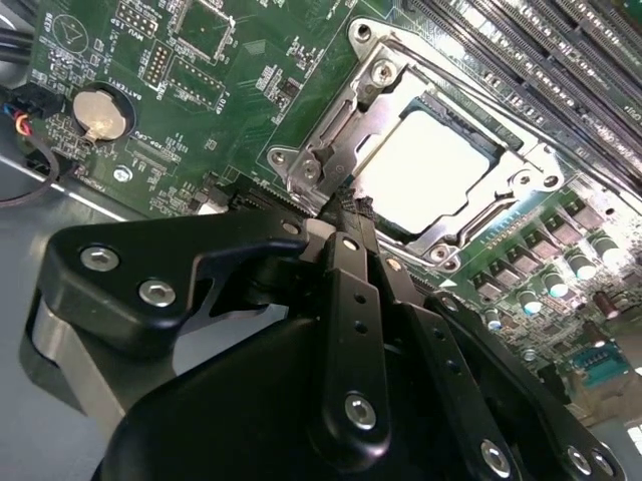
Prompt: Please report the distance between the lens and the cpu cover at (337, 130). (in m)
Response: Approximately 0.147 m.

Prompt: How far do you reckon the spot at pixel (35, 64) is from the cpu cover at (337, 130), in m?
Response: Around 0.115 m, point to point.

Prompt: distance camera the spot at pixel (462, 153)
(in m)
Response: Somewhere near 0.146 m.

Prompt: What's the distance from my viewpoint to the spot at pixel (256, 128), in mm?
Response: The spot at pixel (256, 128) sits about 155 mm away.

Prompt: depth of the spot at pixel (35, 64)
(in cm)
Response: I'd say 14.7 cm.

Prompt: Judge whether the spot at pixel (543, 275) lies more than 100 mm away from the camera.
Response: Yes.

